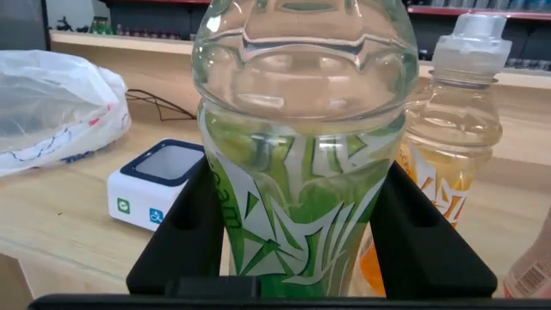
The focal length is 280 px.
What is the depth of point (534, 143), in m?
0.526
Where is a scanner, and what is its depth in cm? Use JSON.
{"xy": [159, 184], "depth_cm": 30.9}
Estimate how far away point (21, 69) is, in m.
0.526
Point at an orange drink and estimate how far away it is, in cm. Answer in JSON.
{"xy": [452, 146], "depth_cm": 17.2}
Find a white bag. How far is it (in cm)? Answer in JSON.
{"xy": [52, 103], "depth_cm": 59.3}
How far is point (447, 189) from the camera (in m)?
0.179
